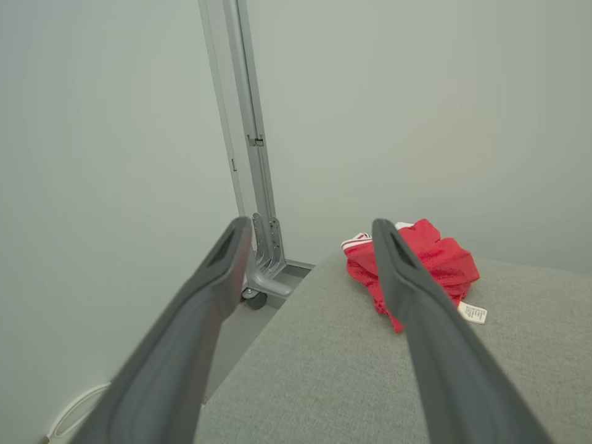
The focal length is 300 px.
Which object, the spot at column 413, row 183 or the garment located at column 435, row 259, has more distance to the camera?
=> The spot at column 413, row 183
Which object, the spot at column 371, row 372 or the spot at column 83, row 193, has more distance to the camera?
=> The spot at column 83, row 193
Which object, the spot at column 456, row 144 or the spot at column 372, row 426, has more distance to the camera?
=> The spot at column 456, row 144
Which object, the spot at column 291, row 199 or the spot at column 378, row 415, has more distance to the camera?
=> The spot at column 291, row 199
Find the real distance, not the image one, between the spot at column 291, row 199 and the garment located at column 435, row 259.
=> 60.5 centimeters
